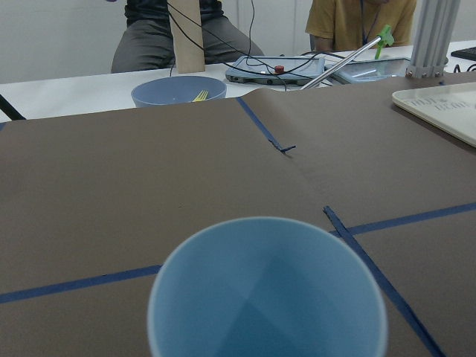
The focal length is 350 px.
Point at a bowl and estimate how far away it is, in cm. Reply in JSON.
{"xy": [177, 89], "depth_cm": 78.9}
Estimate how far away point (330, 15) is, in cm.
158.9
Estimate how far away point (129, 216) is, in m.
0.350
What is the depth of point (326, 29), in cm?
161.8
